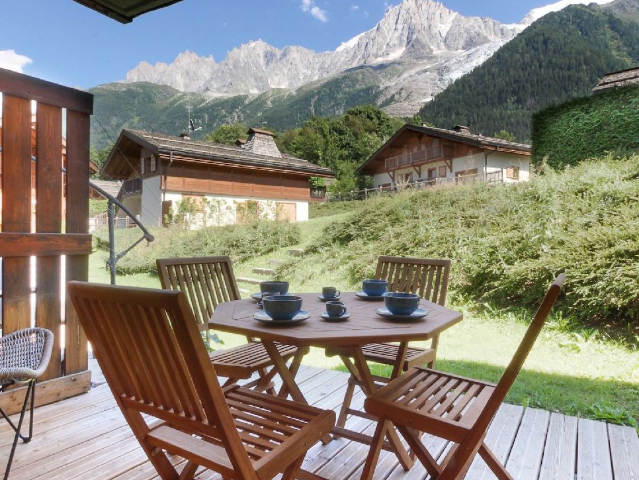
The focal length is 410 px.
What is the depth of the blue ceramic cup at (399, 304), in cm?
162.9
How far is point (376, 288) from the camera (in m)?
2.16
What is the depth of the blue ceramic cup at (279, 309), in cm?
153.4
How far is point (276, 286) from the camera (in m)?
2.03
